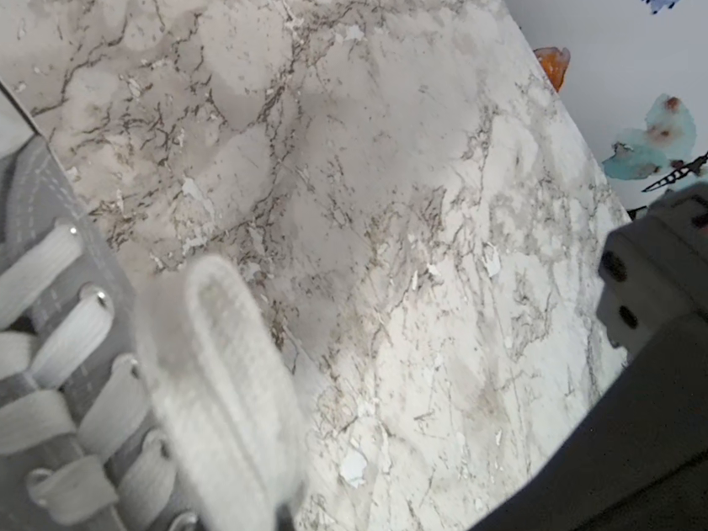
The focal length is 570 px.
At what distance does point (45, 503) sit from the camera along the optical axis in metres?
0.106

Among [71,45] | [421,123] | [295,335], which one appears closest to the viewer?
[71,45]

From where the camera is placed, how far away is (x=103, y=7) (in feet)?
0.634

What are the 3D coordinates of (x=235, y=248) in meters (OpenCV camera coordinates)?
(-0.047, -0.006, 0.214)

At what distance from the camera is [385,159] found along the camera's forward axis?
1.043ft

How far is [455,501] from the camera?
0.909 feet

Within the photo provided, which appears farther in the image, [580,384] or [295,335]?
[580,384]

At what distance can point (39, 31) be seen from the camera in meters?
0.169

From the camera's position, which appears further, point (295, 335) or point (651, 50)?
point (651, 50)

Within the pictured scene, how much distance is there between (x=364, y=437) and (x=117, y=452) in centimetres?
14.4

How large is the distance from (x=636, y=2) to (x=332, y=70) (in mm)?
423

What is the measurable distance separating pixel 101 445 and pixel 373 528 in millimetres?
149

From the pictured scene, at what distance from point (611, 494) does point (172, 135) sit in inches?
6.52

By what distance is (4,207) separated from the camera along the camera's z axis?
10.8cm

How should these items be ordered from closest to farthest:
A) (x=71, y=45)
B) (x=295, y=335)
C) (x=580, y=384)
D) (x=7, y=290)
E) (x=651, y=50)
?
(x=7, y=290), (x=71, y=45), (x=295, y=335), (x=580, y=384), (x=651, y=50)

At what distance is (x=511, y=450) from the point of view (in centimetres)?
32.8

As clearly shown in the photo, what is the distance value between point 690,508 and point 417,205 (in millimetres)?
228

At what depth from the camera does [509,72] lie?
524mm

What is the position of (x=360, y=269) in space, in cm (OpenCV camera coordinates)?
(0.1, 0.1, 27.3)

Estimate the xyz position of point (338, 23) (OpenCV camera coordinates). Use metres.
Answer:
(-0.011, -0.132, 0.322)

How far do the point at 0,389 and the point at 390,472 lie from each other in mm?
177

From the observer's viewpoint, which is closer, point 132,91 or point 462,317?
point 132,91

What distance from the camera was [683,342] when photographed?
0.421ft
